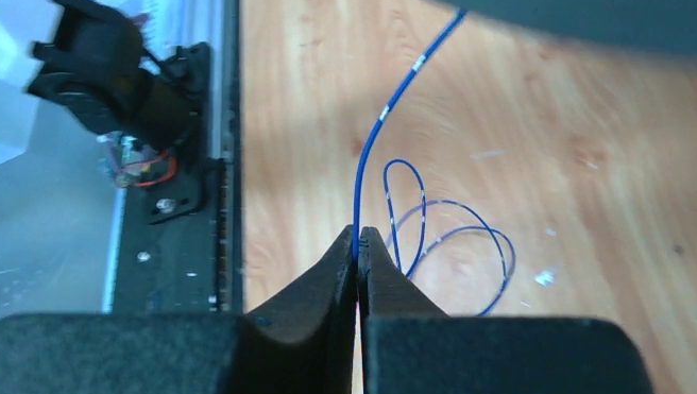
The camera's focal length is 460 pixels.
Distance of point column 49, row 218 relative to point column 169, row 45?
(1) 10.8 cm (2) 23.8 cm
2
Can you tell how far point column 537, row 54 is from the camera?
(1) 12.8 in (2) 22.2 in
1
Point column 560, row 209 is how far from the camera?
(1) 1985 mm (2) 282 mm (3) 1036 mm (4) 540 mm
2
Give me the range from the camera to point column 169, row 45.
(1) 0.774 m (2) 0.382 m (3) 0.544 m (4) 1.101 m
3
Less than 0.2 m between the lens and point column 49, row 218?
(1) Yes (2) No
2
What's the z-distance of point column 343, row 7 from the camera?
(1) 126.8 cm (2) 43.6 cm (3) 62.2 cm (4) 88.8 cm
2
